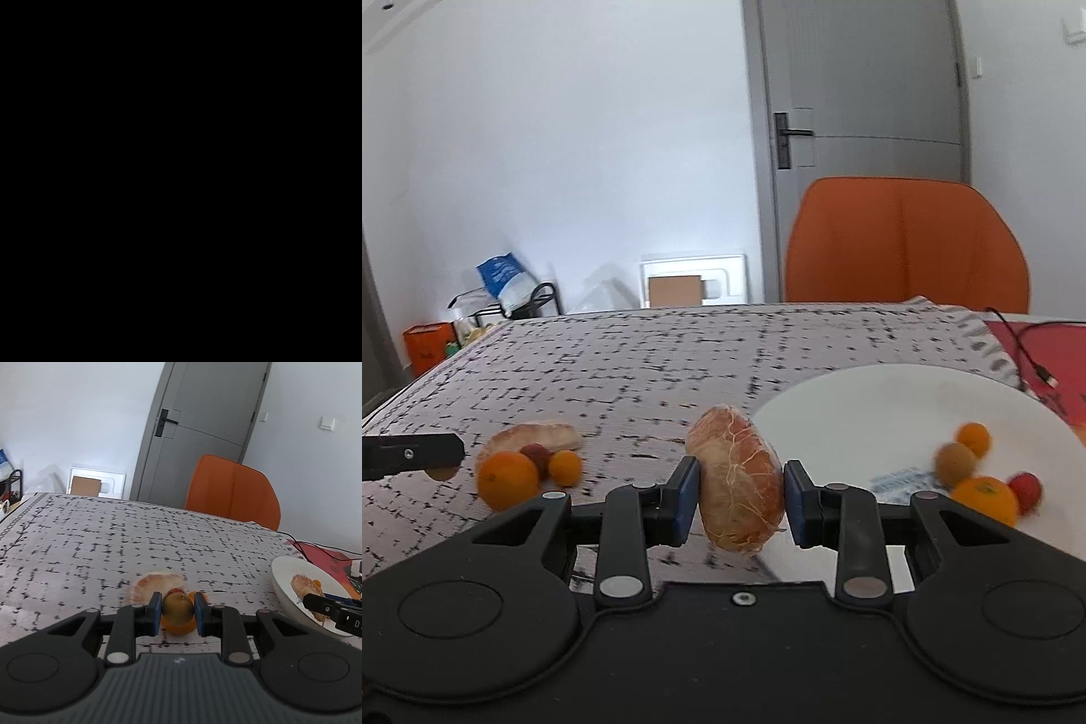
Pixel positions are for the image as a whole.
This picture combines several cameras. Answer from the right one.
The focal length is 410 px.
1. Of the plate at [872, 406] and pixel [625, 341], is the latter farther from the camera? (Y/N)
Y
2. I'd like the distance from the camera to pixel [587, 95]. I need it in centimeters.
Its depth is about 148.3 cm.
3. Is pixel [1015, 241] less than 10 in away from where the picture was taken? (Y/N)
N
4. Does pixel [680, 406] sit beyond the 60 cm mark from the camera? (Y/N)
N
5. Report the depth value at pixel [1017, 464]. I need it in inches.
I'd say 7.7 in.
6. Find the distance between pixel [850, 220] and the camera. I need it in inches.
It's about 27.1 in away.
